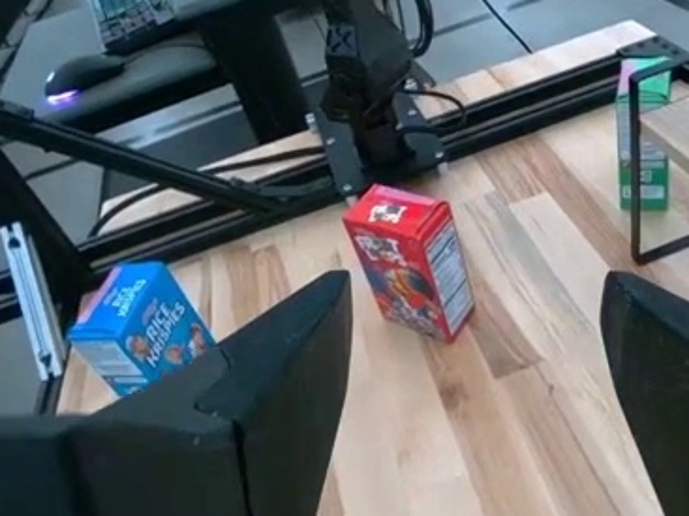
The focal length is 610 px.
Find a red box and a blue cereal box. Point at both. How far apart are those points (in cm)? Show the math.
Red box: pixel (398, 220), depth ~ 44.6 cm
Blue cereal box: pixel (139, 334), depth ~ 44.1 cm
Difference across the image ~ 20.7 cm
Depth difference = 44.6 - 44.1 = 0.5 cm
Total distance = sqrt(difference across the image**2 + depth difference**2) = sqrt(20.7**2 + 0.5**2) = 20.7 cm
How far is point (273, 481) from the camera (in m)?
0.067
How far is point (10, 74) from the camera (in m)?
1.109
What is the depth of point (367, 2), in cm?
58.6
